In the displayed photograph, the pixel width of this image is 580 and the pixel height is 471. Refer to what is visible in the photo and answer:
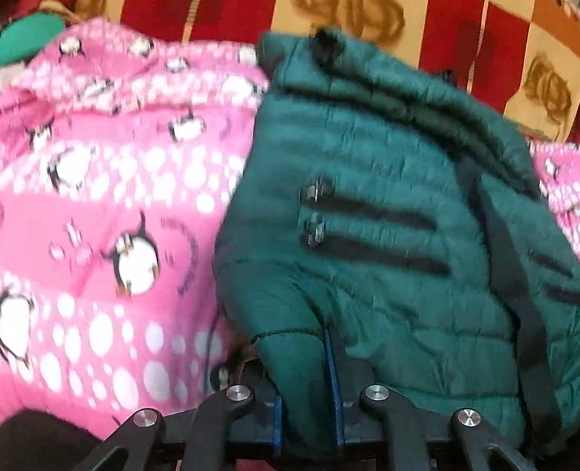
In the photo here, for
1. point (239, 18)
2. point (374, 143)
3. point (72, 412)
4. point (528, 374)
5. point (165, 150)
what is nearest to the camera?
point (72, 412)

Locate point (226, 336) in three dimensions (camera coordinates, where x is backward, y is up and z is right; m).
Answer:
(-0.167, -0.059, -0.037)

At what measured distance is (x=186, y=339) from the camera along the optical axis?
159mm

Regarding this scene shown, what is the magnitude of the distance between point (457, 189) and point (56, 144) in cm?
40.2

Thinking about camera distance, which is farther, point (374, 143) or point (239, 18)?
point (239, 18)

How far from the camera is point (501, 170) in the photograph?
0.33 m

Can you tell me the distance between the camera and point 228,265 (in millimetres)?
164

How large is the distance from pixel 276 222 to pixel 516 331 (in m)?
0.20

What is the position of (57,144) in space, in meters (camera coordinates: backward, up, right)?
(-0.224, 0.096, -0.230)

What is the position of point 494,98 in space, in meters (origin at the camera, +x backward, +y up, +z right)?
(-0.473, 0.298, 0.414)

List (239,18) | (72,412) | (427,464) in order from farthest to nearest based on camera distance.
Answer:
(239,18) > (72,412) > (427,464)

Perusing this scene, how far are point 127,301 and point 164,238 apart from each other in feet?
0.16

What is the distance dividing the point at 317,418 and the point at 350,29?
53.5cm

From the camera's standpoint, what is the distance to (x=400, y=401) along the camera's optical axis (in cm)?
6.8

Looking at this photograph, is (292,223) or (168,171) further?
(168,171)

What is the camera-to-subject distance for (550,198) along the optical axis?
44.1cm

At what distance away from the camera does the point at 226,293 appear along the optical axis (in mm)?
143

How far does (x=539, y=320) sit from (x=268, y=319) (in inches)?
9.17

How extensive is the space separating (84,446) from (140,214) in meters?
0.16

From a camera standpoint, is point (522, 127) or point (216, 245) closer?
point (216, 245)

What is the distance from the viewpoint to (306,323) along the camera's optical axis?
11.7 cm

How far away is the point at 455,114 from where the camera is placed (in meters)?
0.30

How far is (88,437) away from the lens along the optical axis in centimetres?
12.0
